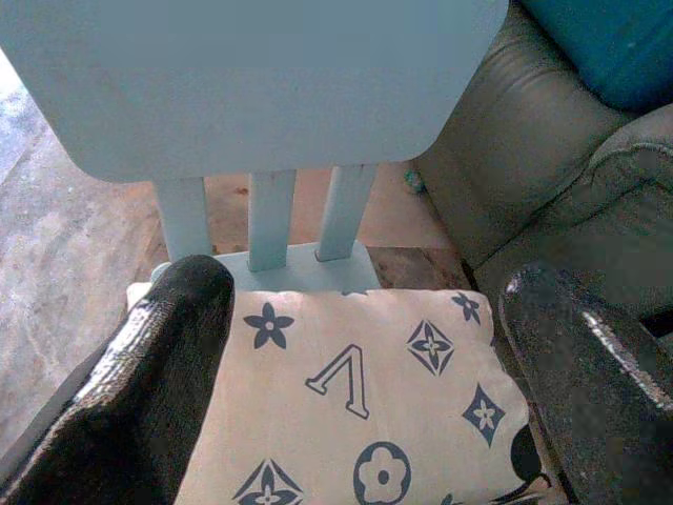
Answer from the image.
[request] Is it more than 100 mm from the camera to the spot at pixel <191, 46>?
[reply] yes
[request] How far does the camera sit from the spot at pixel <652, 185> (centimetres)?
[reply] approx. 51.3 cm
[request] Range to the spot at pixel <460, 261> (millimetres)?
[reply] approx. 969 mm
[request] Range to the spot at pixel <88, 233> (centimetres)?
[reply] approx. 80.6 cm
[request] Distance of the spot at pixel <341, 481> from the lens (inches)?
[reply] approx. 14.5 in
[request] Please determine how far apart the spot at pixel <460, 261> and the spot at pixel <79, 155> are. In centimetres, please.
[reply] approx. 80.3 cm
